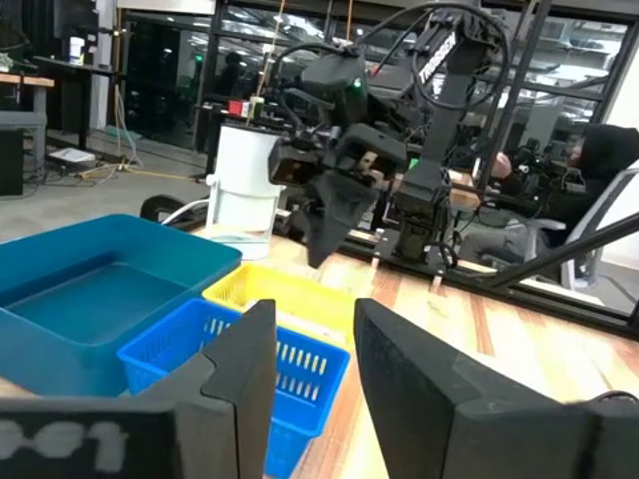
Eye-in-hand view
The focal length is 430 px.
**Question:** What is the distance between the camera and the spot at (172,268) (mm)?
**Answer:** The camera is separated from the spot at (172,268) by 529 mm.

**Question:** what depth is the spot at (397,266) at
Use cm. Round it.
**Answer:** Measured from the camera, the spot at (397,266) is 79 cm away.

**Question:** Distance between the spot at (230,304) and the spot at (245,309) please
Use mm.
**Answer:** A straight line from the spot at (230,304) to the spot at (245,309) would be 36 mm long.

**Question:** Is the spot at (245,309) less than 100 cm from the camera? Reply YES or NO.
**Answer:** YES.

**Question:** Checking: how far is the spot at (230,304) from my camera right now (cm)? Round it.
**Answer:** Relative to the camera, the spot at (230,304) sits at a depth of 46 cm.

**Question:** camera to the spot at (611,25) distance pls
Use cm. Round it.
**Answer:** The z-distance from the camera to the spot at (611,25) is 324 cm.

